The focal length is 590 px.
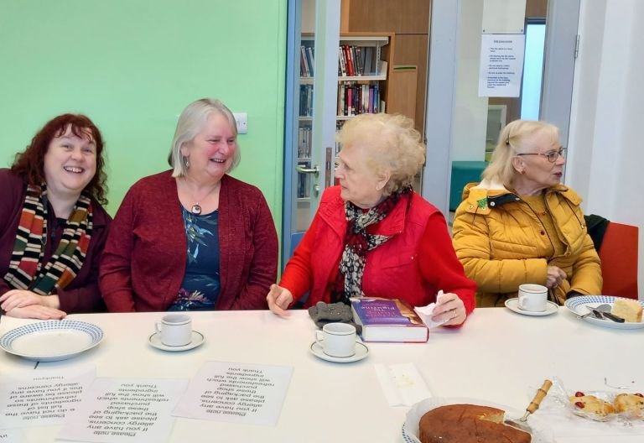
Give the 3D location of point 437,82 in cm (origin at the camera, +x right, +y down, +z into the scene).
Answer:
(59, -71, 304)

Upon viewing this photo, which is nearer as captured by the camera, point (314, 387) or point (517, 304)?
point (314, 387)

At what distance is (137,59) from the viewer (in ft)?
9.21

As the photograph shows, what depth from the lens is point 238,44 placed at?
9.43ft

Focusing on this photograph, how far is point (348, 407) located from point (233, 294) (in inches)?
41.8

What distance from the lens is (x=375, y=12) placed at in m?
3.12

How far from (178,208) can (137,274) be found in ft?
0.91

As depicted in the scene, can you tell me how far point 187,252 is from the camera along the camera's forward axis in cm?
209

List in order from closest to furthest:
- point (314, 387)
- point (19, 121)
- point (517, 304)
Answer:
1. point (314, 387)
2. point (517, 304)
3. point (19, 121)

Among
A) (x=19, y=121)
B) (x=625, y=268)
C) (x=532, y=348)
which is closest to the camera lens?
(x=532, y=348)

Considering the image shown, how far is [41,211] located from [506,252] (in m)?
1.70

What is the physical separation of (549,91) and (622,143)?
0.50 m

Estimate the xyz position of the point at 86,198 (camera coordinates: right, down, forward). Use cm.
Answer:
(-87, -8, 218)

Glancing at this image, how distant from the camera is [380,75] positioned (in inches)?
126

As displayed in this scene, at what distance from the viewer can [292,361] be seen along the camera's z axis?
4.55 feet

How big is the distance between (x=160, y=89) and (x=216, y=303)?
123 cm

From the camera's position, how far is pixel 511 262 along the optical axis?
7.15ft

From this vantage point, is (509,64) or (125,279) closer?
(125,279)

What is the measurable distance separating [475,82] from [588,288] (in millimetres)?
1377

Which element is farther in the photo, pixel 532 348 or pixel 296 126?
pixel 296 126

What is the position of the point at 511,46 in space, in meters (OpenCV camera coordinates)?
(1.02, -0.94, 3.18)

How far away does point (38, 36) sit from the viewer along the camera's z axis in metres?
2.73

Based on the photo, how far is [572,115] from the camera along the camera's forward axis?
11.0ft
